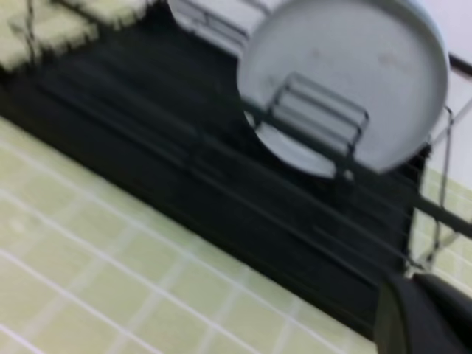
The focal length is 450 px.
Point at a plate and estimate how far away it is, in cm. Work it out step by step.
Pixel: (359, 57)
Edge pixels: (268, 17), (440, 111)
Size in the image = sqrt((440 - 268)^2 + (111 - 17)^2) = 196 px
Physical size ≈ 18.6 cm
Distance = focal length * physical size / size in the image = 450 * 18.6 / 196 = 42.7 cm
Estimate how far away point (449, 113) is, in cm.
56.1
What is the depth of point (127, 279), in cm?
33.6
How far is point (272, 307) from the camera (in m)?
0.364
